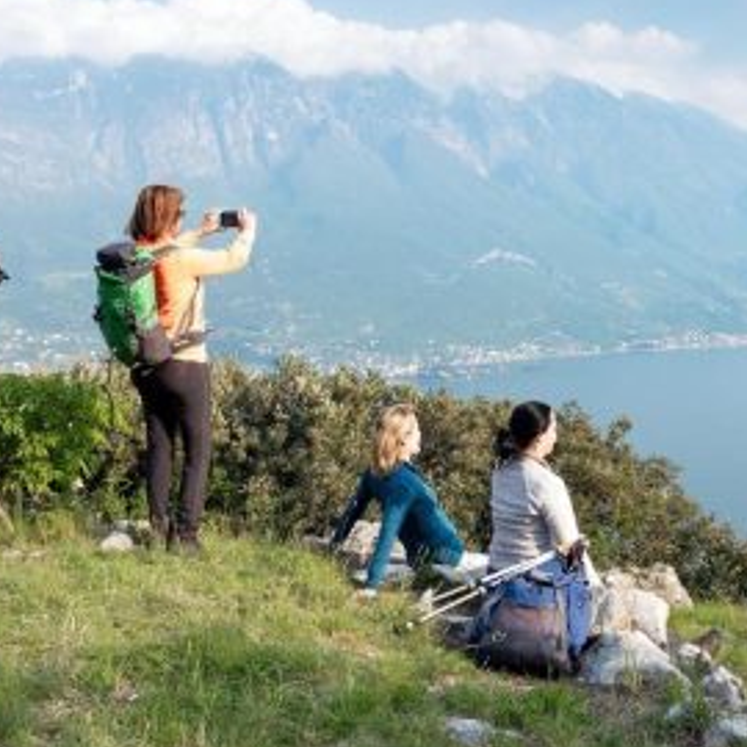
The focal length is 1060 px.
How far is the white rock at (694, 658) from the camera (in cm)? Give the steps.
Endpoints: (673, 653), (715, 658)
Real size ≈ 26.9 cm
Size in the image = √((715 - 673)² + (658 - 653)²) = 42 px
Distance = focal length × real size / size in the image = 1060 × 26.9 / 42 = 678.9 cm
